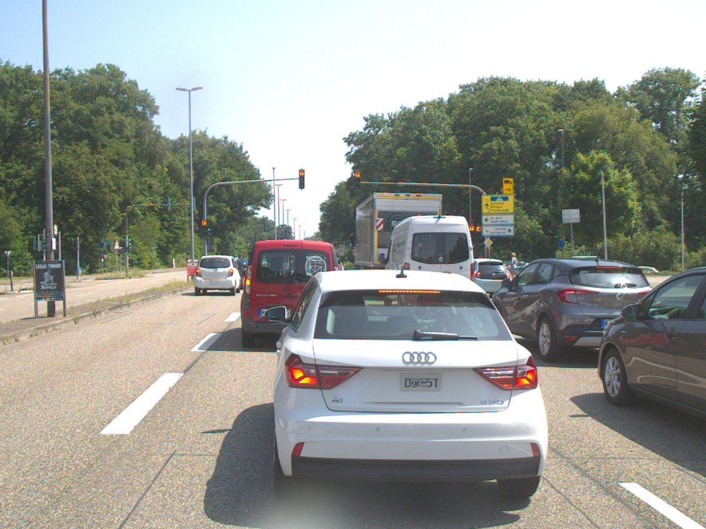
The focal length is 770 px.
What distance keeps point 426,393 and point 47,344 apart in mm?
10061

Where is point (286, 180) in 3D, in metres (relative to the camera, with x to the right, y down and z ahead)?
(-4.11, -4.97, 47.46)

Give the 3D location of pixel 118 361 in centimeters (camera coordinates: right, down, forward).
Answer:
(-341, 134, 1106)

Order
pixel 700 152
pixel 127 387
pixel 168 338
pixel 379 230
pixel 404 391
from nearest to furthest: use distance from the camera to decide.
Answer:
pixel 404 391 → pixel 127 387 → pixel 168 338 → pixel 700 152 → pixel 379 230

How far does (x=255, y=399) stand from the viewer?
328 inches

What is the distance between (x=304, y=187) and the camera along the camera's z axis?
47.2 metres

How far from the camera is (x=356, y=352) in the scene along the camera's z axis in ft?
14.7

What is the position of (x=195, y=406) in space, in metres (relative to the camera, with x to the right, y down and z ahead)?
(-1.61, 1.39, 7.82)

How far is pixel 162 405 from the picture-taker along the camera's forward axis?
7835mm

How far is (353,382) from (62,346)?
9829 mm

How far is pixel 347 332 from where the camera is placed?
4686 millimetres

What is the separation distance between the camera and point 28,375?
9.56 m

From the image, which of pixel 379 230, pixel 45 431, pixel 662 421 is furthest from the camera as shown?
pixel 379 230

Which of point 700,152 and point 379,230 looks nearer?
point 700,152

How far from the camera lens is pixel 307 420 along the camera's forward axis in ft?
14.7

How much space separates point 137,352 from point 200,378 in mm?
2899

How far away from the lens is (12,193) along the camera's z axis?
74.0 meters

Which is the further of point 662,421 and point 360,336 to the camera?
point 662,421

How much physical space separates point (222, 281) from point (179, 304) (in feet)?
18.6

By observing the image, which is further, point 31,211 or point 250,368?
point 31,211

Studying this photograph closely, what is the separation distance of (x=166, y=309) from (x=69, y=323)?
5.77 m

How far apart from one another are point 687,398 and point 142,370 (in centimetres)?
662

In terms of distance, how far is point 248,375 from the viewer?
9880 millimetres
